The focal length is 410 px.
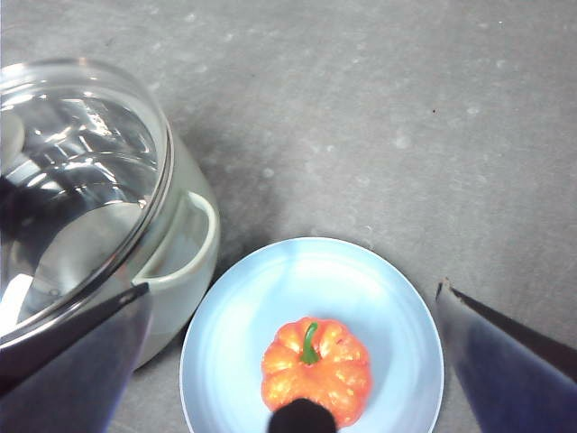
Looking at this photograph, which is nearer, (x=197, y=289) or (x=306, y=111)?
(x=197, y=289)

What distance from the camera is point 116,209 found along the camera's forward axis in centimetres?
40.4

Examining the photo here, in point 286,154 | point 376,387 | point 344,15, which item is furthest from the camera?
point 344,15

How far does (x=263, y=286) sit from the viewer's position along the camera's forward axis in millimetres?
362

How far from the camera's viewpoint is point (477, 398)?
0.107 meters

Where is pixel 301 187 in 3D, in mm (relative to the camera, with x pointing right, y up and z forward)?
(6, 29, 418)

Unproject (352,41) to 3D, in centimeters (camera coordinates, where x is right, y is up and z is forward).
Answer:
(7.2, 22.4, 52.3)

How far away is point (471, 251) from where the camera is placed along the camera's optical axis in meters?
0.363

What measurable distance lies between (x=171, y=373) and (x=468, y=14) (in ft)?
1.766

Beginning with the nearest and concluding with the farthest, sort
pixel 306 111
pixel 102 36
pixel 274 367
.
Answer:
pixel 274 367
pixel 306 111
pixel 102 36

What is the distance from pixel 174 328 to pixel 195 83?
32.4cm

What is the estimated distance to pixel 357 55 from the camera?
508mm

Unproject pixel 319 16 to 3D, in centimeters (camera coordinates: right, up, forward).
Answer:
(3.2, 27.1, 55.6)

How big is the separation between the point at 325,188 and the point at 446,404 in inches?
8.58

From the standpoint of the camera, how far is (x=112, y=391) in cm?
10.3

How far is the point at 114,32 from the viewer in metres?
0.588

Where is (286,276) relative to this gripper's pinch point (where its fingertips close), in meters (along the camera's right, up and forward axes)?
(-0.008, -0.029, 0.232)

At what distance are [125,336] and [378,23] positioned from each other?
1.752 ft

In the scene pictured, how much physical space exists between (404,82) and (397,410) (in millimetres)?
350

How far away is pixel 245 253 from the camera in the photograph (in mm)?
387

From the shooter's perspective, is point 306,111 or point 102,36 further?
point 102,36

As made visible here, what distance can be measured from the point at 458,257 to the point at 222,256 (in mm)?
216

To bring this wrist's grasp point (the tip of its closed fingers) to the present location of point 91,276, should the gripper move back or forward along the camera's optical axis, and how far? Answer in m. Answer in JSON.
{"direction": "forward", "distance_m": 0.107}

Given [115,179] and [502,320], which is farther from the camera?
[115,179]

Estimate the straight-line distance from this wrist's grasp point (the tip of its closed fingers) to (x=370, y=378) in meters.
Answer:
0.177

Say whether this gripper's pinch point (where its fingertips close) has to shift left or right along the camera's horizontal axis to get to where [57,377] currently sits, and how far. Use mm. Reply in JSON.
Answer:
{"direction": "left", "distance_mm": 48}

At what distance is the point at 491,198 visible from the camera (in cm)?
38.7
